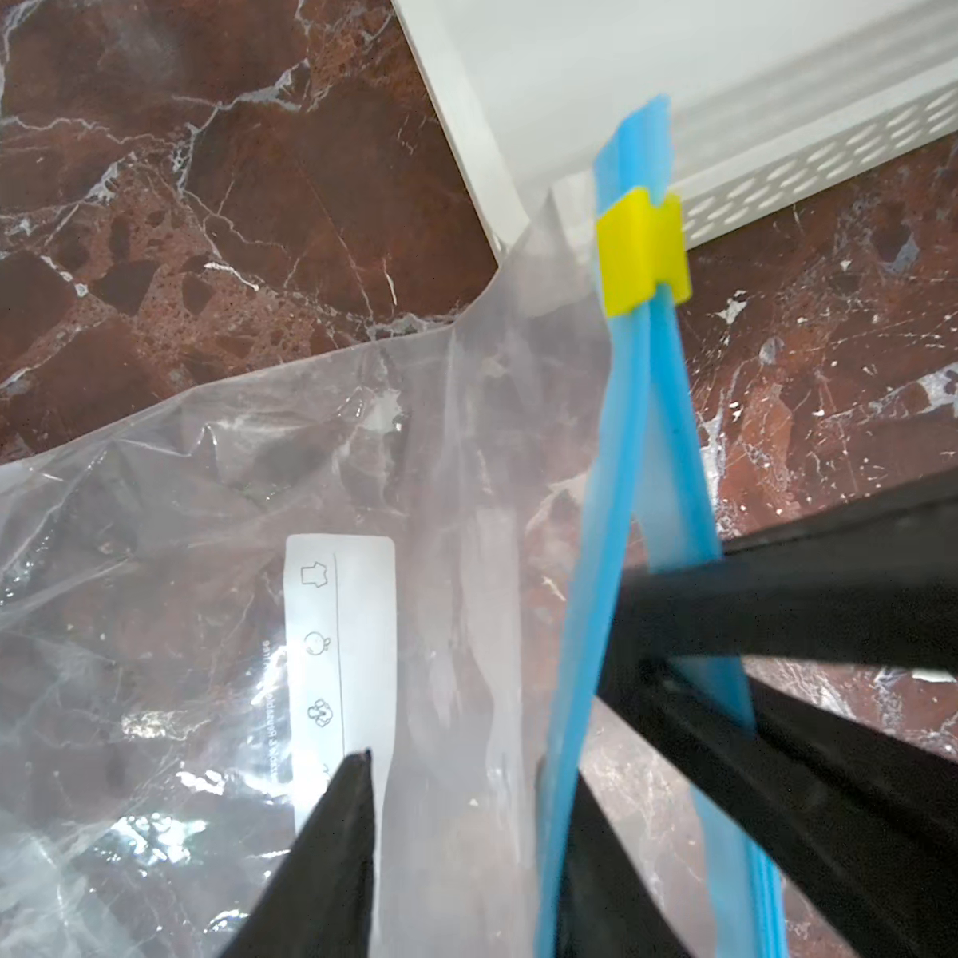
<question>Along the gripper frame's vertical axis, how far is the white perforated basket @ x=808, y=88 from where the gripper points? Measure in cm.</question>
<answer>12 centimetres up.</answer>
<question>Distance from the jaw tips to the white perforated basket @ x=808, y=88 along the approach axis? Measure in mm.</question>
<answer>Approx. 219 millimetres.</answer>
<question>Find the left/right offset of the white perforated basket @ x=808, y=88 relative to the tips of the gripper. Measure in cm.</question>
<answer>15 centimetres to the right.</answer>
